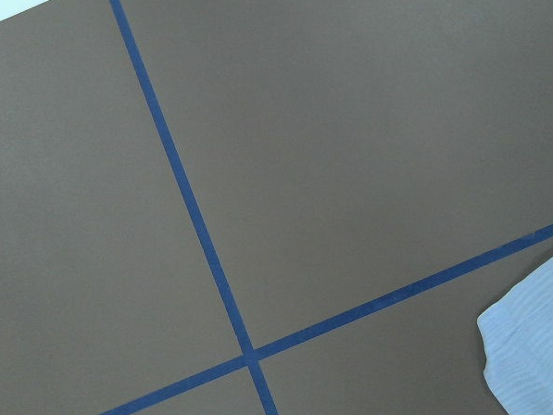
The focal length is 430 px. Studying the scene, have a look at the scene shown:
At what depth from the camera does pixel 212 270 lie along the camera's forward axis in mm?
386

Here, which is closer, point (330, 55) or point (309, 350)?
point (309, 350)

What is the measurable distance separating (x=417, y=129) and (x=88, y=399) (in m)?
0.378

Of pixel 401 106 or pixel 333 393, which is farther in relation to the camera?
pixel 401 106

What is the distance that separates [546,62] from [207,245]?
0.353 m

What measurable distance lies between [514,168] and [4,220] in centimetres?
46.9

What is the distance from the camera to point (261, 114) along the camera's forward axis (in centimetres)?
40.2

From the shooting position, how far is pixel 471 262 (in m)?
0.372

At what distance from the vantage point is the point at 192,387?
0.374 meters

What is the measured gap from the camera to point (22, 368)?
1.268 feet

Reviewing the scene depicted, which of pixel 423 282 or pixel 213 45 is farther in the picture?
pixel 213 45

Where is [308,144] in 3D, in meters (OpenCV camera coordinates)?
(0.030, -0.058, 0.395)

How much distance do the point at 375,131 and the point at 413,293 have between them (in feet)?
0.487

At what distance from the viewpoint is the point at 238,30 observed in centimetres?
41.5

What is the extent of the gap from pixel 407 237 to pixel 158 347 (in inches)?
9.40

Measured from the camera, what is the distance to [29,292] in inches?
15.55

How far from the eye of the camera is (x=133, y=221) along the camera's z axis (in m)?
0.397

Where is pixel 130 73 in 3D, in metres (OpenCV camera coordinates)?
(-0.141, -0.129, 0.417)

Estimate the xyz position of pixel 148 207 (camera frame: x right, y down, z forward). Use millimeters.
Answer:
(-117, 0, 398)

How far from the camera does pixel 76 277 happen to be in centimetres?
39.4

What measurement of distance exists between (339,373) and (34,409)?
0.269m
